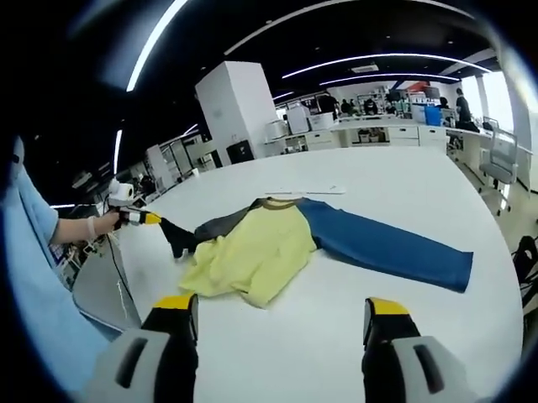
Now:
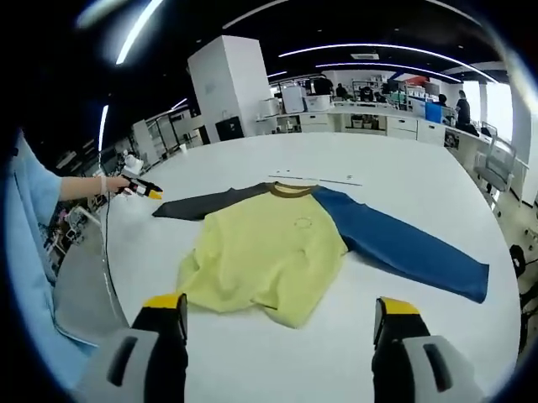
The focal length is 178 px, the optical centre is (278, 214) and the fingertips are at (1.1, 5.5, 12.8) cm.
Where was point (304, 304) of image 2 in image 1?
[271, 289]
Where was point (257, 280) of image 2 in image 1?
[240, 273]
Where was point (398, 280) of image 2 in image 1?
[362, 271]
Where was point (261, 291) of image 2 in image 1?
[241, 280]
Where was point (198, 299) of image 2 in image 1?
[194, 287]
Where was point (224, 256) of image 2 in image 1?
[218, 256]
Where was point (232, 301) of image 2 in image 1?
[218, 288]
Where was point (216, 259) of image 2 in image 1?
[211, 258]
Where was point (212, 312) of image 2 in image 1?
[201, 297]
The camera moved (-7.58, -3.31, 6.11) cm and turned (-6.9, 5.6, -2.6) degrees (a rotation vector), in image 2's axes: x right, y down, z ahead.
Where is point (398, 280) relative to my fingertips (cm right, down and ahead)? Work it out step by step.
In image 1: (362, 271)
Lens distortion: too large to triangulate
Estimated depth ≈ 20.6 cm
Right of the camera ≈ 17.8 cm
Down from the camera ≈ 9.7 cm
Offset = (right, down, depth) - fingertips = (17.8, 9.7, 20.6) - (1.1, 5.5, 12.8) = (16.7, 4.2, 7.8) cm
Would closing now pinch that exact spot? no
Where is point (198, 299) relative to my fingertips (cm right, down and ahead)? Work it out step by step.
In image 1: (194, 287)
Lens distortion: large, but it mostly cancels out here
Corrected for the turn = (194, 287) rotated by (6.9, -5.6, 2.6) degrees = (173, 262)
Parallax in y = 262 - 299 = -37 px
Pixels from centre = 262 - 214 = 48 px
Depth = (focal length · move down - pixels from centre · move ahead) / parallax = (178 · (-3.31) - 48 · 6.11) / (-37) = (-589.18 - 293.28) / (-37) = -882.46 / (-37) = 23.9 cm
Right of the camera ≈ -12.8 cm
Down from the camera ≈ 13.5 cm
Offset = (right, down, depth) - fingertips = (-12.8, 13.5, 23.9) - (1.1, 5.5, 12.8) = (-13.9, 8.0, 11.1) cm
Would closing now pinch that exact spot? no
